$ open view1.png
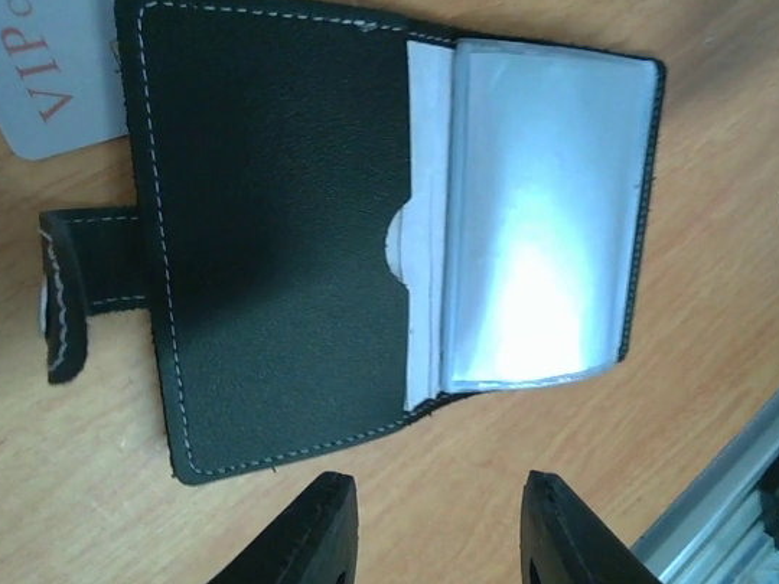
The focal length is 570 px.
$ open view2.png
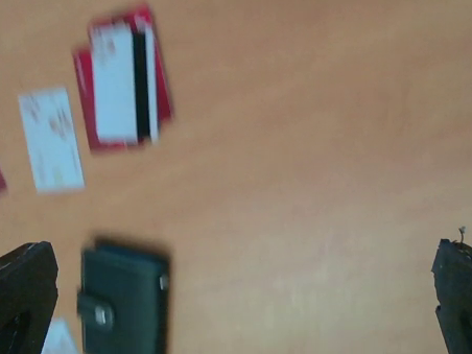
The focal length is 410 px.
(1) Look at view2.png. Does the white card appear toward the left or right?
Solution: left
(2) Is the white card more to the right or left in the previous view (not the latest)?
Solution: left
